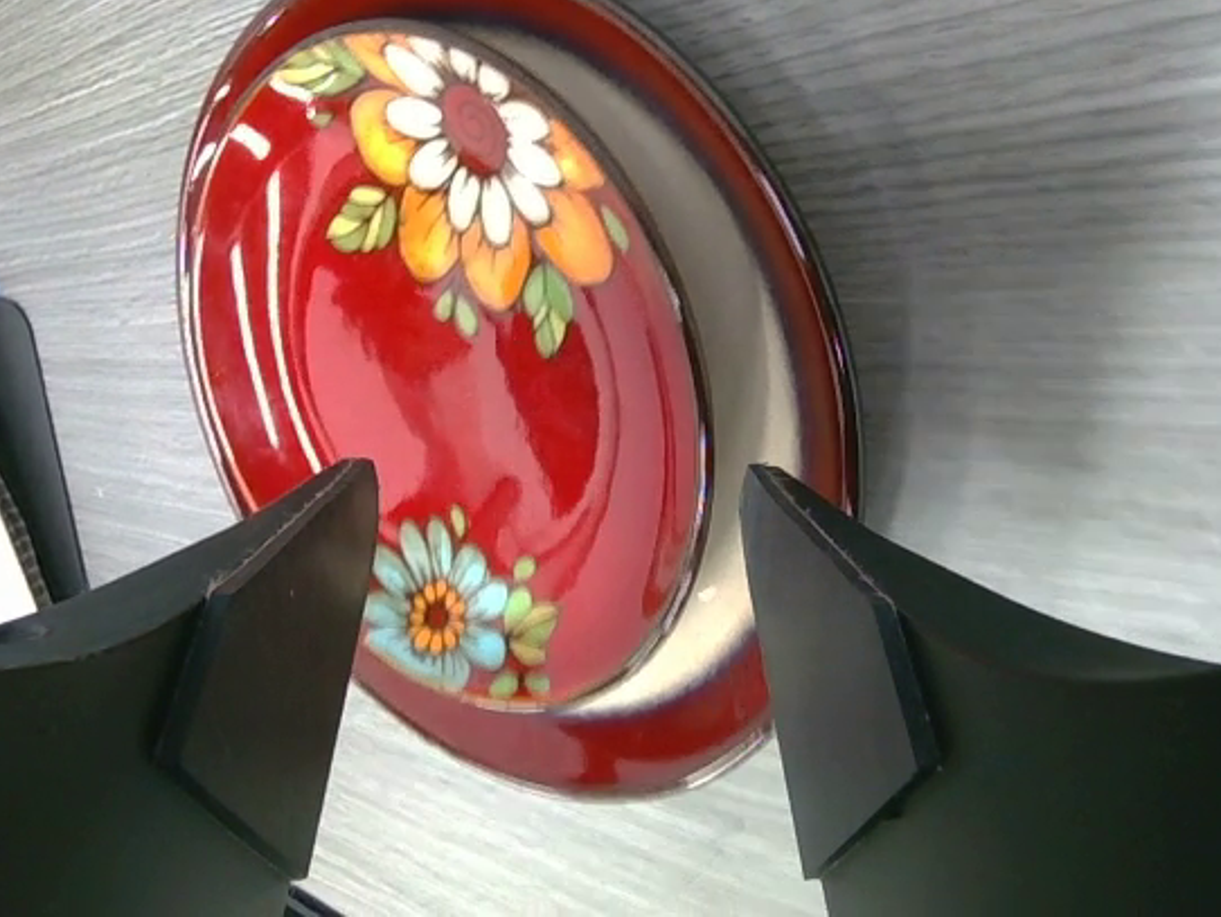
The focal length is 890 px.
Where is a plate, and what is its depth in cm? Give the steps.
Position in the image: (435, 296)
Opposite edges: (369, 23), (526, 708)
Size in the image = sqrt((526 - 369)**2 + (708 - 23)**2) = 703 px
True size ~ 15.3 cm
Distance = focal length * true size / size in the image = 890 * 15.3 / 703 = 19.4 cm
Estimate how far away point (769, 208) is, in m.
0.146
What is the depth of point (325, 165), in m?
0.207
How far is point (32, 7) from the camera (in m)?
0.301
